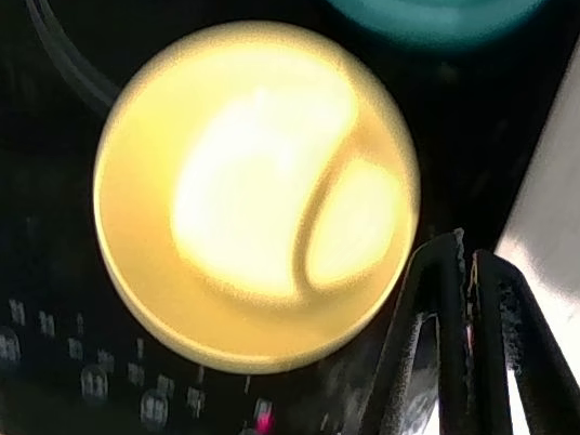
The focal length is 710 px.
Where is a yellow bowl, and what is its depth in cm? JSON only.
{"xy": [256, 165], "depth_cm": 28.9}
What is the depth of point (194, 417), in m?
0.31
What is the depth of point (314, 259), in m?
0.29
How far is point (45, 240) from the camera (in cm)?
30.9
